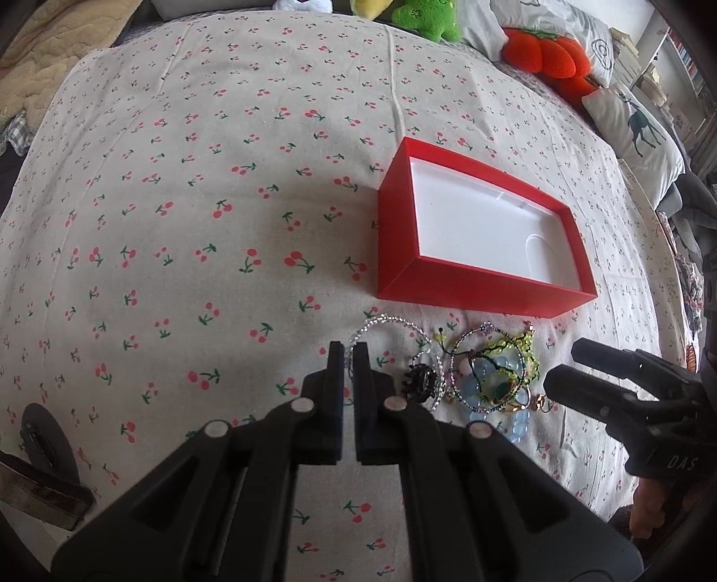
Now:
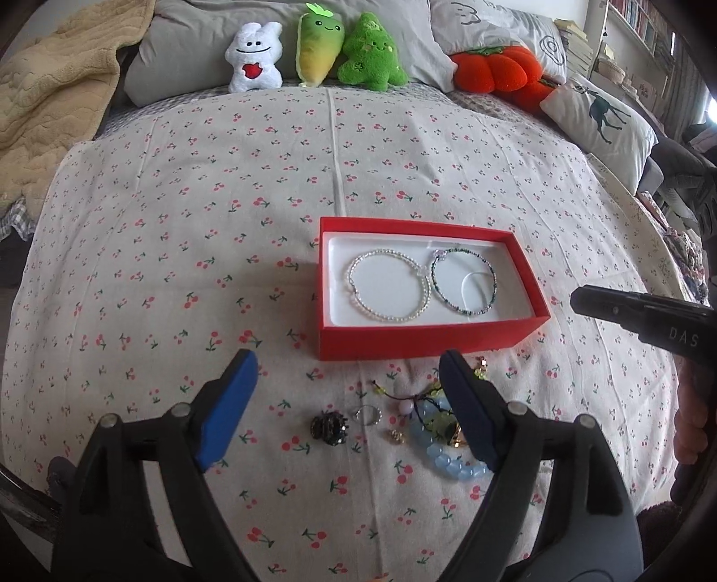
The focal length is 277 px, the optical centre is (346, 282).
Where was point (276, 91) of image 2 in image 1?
[330, 15]
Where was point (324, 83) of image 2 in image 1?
[376, 21]
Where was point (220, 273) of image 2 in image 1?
[262, 182]
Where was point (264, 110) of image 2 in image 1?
[318, 30]
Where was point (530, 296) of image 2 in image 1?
[579, 271]
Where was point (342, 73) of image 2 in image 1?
[397, 15]
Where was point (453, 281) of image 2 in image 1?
[519, 238]
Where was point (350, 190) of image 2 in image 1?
[412, 124]
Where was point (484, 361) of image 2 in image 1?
[531, 327]
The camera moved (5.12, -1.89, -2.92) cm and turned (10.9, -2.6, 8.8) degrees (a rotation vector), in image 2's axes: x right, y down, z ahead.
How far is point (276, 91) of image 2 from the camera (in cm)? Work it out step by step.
Same point in image 1: (330, 15)
Lens distortion: too large to triangulate
Depth by eye ≈ 37.4 cm
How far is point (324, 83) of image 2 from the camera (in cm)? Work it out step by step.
Same point in image 1: (376, 21)
Lens distortion: too large to triangulate
Depth by eye ≈ 48.9 cm
